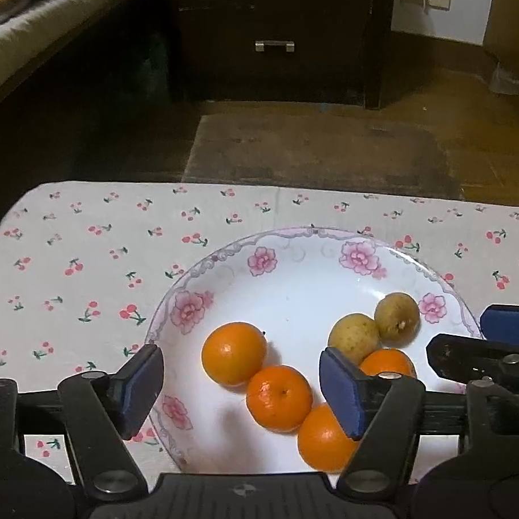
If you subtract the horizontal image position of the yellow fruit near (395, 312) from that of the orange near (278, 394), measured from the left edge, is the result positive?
No.
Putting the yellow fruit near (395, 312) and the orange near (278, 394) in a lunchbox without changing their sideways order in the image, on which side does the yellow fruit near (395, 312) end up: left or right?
Right.
